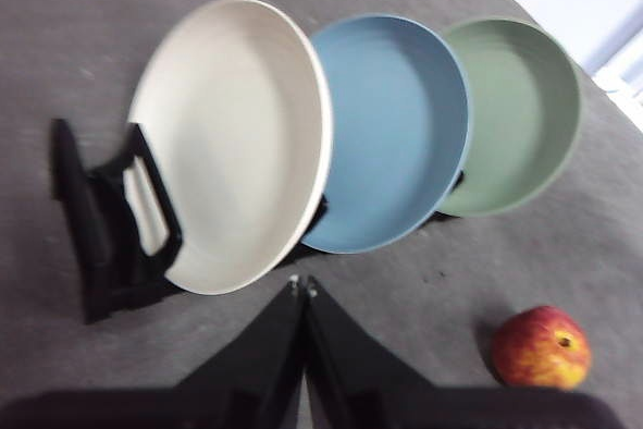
Please give the three-axis offset from the jaws to the apple. Give it in mm.
Answer:
190 right; 184 down; 215 forward
Hey, is the hand aimed at the blue plate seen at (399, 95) to within about 50 millimeters? Return a boolean.
Answer:
false
Along the approach direction, how far is the blue plate past the fingertips? Give it in mm. Just the number.
Answer:
297
